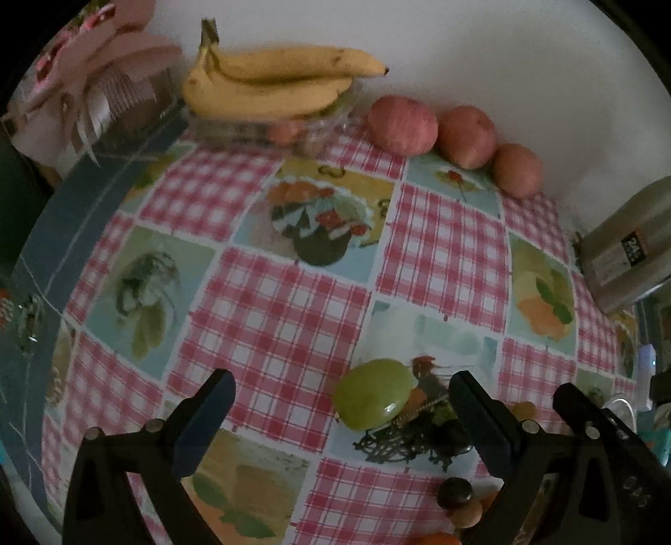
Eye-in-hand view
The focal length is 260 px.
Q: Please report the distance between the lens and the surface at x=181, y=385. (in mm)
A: 153 mm
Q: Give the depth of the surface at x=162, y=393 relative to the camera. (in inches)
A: 5.8 in
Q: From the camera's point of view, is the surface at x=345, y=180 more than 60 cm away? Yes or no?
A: no
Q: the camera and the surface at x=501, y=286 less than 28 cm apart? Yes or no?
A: yes
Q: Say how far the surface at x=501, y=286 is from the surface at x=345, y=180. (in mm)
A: 177 mm
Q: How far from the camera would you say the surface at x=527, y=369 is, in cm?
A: 17.9 cm
